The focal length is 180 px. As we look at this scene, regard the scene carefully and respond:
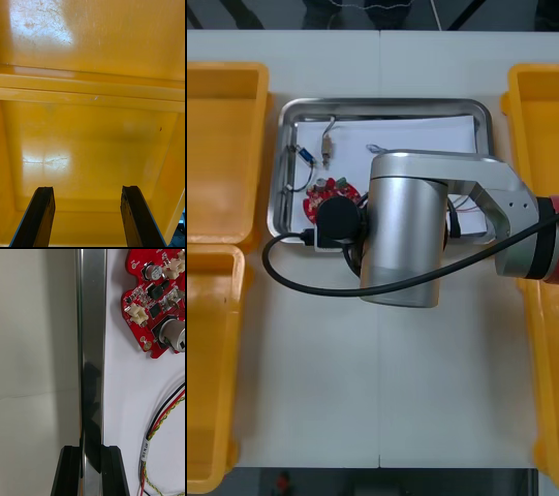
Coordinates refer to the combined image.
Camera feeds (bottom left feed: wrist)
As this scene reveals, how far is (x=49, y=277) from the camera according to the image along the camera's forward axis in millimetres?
94

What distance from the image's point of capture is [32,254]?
8.7 centimetres

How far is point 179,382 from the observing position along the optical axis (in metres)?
0.156

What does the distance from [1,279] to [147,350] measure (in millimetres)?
98

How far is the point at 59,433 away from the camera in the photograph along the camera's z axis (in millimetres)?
138

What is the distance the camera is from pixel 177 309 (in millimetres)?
120

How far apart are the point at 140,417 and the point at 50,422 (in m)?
0.079

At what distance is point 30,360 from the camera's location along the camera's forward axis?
109 mm

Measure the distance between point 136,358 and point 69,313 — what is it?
0.060 metres

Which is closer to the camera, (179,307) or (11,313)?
(11,313)

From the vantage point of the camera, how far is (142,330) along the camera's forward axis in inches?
4.63

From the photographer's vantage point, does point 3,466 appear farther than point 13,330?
Yes

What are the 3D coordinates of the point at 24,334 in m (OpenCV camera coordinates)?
(-0.039, -0.022, 0.102)

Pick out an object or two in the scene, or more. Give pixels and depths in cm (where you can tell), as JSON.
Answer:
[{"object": "metal tray", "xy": [92, 309]}, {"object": "round red circuit board", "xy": [169, 288], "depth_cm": 11.0}, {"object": "white sleeve label", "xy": [145, 448]}]

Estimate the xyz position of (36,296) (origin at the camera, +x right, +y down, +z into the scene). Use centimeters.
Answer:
(-3.1, -4.1, 9.6)

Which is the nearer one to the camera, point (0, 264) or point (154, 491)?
point (0, 264)

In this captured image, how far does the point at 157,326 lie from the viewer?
12.0 centimetres
